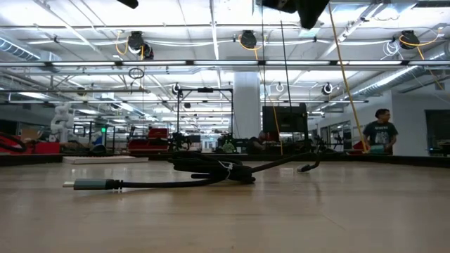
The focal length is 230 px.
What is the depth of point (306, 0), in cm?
25.3
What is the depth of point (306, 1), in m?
0.25
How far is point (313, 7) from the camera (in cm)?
25.2
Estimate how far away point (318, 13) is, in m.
0.25
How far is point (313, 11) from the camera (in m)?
0.25
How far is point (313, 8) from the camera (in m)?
0.25
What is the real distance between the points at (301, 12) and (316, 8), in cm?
1.6
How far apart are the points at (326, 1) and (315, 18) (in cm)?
2.2
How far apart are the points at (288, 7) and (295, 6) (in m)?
0.01
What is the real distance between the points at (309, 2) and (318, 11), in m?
0.01
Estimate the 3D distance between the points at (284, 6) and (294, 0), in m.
0.02
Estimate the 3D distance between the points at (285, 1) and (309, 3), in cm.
10.5
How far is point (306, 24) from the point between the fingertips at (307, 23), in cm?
0.2
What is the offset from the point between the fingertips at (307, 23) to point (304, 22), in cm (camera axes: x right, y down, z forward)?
-0.4, -0.1, 0.0
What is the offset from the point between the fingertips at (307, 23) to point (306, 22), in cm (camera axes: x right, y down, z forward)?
-0.3, 0.1, -0.3
